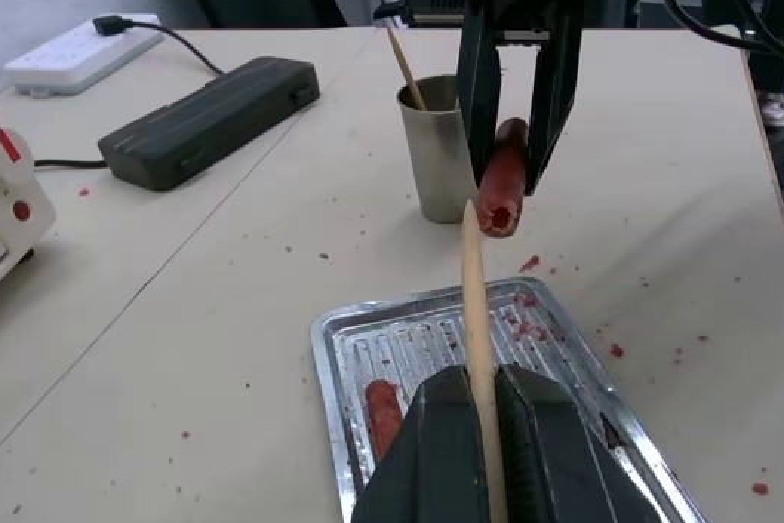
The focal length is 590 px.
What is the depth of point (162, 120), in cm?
48.9
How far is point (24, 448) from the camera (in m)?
0.29
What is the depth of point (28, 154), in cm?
35.1
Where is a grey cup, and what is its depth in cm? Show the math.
Location: (439, 157)
Opposite edges: (424, 77), (448, 222)
Span in pixels = √((448 - 424)² + (222 - 77)²) = 147 px
True span ≈ 9.3 cm
Distance = focal length · true span / span in pixels = 590 · 9.3 / 147 = 37.3 cm
